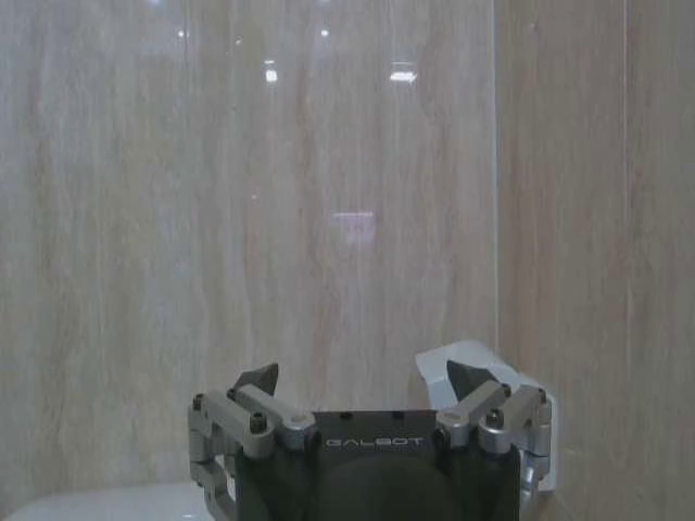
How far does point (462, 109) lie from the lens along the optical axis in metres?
0.540

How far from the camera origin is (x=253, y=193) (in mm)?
533

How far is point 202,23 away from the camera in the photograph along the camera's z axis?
53.4cm

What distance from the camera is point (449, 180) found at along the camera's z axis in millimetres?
535

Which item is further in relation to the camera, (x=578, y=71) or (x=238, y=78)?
(x=238, y=78)

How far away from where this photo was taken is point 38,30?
1.719 feet

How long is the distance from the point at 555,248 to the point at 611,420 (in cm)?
15.9

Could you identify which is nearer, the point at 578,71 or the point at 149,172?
the point at 578,71

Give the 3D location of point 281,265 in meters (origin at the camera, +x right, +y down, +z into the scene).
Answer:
(-0.105, 0.000, 0.530)

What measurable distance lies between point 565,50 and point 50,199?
72.1 cm

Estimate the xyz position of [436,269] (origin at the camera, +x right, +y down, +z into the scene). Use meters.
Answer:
(0.128, 0.005, 0.529)

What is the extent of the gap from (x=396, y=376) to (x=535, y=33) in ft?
1.310

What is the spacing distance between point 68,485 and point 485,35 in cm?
81.3

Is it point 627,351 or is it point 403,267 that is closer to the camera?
point 627,351

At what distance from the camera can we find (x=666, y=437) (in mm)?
292

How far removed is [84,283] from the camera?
0.525 metres

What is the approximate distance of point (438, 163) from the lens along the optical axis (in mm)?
536
